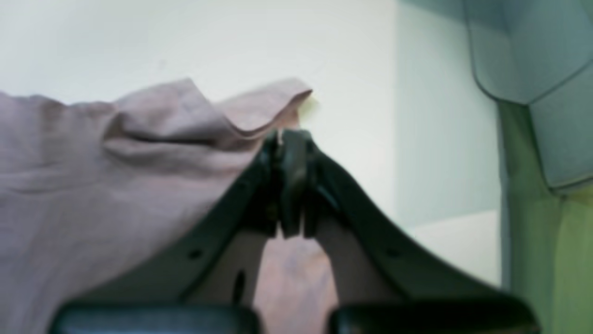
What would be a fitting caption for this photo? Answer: Black gripper over crumpled purplish-grey cloth
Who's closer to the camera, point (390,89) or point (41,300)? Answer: point (41,300)
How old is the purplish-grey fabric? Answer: The photo can't show how old the fabric is.
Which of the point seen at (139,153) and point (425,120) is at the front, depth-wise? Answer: the point seen at (139,153)
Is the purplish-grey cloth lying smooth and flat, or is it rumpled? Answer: The cloth is rumpled, with raised folds along its upper part.
